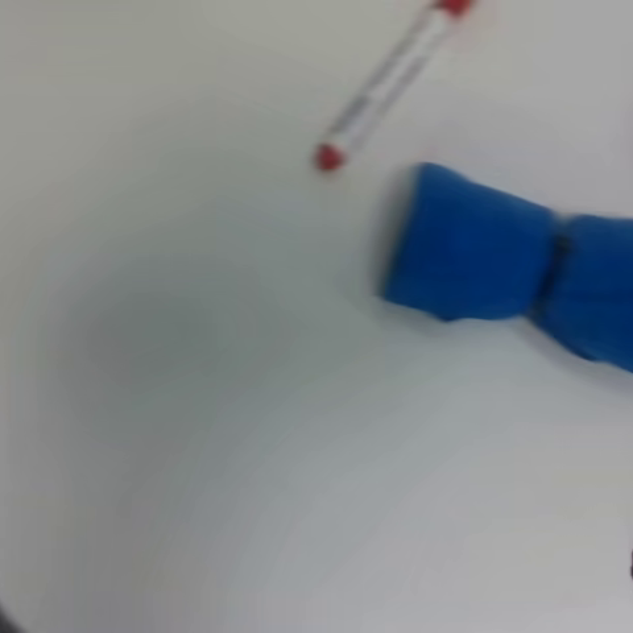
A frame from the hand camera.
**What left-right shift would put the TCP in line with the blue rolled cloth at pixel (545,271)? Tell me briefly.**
I'd say 4.5 inches right.

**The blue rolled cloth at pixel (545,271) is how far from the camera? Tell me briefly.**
Maybe 14.5 inches.

